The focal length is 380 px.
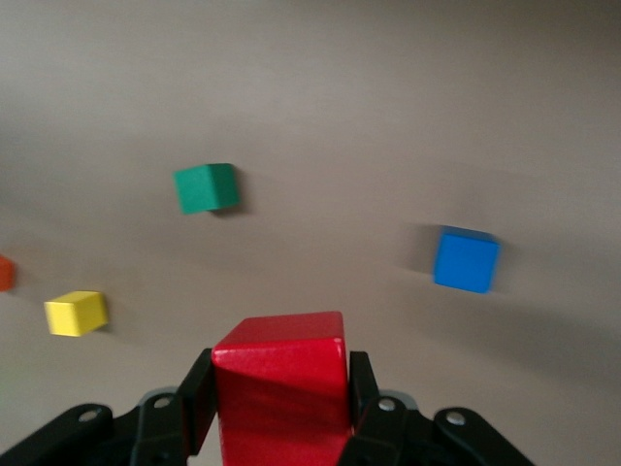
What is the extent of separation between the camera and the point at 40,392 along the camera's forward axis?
2.124 feet

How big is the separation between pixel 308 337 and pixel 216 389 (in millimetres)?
42

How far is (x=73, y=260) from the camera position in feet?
1.837

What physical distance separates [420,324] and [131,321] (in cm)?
41.0

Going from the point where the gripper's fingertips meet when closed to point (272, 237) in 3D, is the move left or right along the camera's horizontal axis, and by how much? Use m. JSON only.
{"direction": "left", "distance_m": 0.038}

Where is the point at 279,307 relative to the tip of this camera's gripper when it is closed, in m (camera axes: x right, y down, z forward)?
(-0.031, 0.031, 0.304)

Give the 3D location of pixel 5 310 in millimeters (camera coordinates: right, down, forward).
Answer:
(-522, 128, 631)

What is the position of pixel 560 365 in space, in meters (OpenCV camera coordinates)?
(0.254, 0.134, 0.382)

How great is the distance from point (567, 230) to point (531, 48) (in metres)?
0.172

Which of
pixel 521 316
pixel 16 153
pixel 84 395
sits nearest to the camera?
pixel 521 316

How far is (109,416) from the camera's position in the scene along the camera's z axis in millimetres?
109

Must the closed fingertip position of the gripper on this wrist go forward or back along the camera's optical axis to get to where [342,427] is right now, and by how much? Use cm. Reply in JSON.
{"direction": "back", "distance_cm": 1.9}

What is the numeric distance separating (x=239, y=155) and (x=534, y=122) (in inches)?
12.15

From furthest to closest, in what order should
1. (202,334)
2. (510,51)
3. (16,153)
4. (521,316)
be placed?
(16,153) → (202,334) → (521,316) → (510,51)

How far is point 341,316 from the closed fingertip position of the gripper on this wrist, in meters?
0.037

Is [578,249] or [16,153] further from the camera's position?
[16,153]

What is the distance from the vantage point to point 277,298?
466 millimetres

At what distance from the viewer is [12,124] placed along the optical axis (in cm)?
54.2

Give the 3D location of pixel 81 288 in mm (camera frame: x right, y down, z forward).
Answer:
(-352, 82, 566)

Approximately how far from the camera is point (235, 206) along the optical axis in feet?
1.504

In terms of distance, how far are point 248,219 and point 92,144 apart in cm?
25.0

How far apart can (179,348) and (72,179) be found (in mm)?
284

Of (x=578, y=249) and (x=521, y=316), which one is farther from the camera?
(x=521, y=316)

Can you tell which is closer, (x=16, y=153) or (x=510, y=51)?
(x=510, y=51)

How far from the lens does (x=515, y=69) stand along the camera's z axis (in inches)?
13.45

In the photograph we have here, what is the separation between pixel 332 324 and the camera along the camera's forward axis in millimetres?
166

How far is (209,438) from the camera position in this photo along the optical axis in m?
0.550
